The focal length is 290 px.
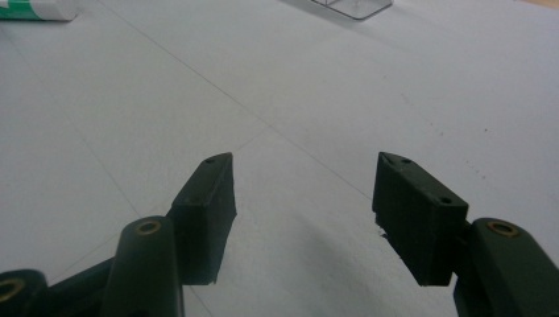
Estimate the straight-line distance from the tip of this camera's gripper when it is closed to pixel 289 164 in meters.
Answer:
0.06

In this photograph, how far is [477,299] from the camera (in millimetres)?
62

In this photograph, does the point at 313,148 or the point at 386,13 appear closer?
the point at 313,148

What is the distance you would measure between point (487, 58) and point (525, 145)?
0.09 metres

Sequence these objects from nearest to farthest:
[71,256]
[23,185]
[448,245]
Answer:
[448,245] → [71,256] → [23,185]

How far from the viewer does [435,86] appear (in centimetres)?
21.2

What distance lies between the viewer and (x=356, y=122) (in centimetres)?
19.1

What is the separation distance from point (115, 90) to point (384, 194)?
21.2cm

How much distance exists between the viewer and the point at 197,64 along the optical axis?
0.24 metres

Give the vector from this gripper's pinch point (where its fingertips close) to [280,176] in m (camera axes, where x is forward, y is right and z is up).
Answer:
(0.054, -0.008, -0.004)

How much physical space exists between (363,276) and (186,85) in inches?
7.03

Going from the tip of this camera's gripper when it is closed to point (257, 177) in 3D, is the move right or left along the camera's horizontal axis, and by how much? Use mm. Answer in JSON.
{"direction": "left", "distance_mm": 21}

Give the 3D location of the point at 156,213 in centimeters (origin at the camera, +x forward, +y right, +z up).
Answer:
(15.3, -6.6, -3.0)

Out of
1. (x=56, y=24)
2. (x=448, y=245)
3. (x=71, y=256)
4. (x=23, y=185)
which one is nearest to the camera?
(x=448, y=245)

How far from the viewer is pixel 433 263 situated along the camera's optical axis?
0.07m

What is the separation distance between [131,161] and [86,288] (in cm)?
12.7

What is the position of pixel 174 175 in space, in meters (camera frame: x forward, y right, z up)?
(0.169, -0.061, -0.010)

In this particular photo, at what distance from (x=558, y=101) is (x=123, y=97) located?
0.31 m

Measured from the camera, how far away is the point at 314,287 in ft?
0.42

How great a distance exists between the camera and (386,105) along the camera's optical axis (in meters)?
0.20

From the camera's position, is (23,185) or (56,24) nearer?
(23,185)

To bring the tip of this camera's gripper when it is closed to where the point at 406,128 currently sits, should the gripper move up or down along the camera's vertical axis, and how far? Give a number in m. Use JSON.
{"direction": "up", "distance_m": 0.026}

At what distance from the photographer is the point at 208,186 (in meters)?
0.08

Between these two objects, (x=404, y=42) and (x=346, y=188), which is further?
(x=404, y=42)

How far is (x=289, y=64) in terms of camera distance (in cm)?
23.3

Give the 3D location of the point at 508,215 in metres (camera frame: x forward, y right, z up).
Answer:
(0.148, 0.119, -0.030)

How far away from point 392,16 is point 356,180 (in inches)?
7.89
